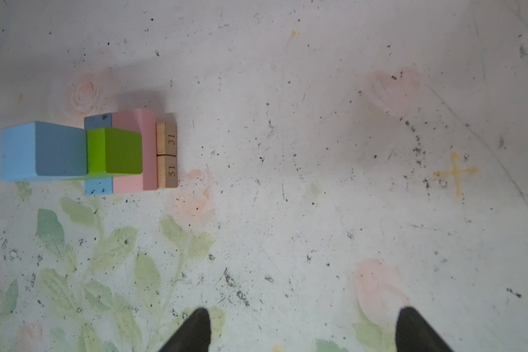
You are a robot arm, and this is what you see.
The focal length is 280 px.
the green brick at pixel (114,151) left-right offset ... Left by 5.0 in.
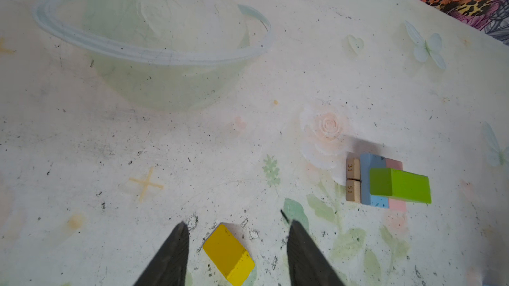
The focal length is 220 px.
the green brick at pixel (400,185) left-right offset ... Right by 7.2 in.
